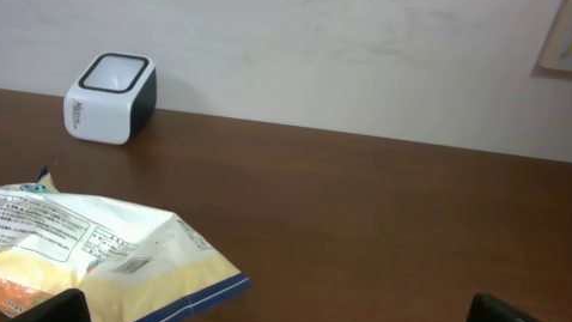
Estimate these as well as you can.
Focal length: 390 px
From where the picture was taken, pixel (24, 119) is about 0.543 m away.
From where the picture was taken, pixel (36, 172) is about 0.431 m away.
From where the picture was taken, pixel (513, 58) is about 0.560 m away.
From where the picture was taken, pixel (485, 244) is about 0.415 m away.
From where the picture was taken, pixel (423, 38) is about 0.557 m away.
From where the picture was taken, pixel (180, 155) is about 0.505 m away.
